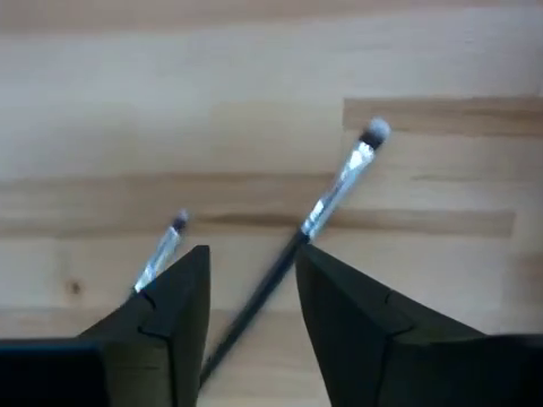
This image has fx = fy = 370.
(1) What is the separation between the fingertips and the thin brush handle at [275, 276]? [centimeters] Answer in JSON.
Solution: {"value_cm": 4.9}
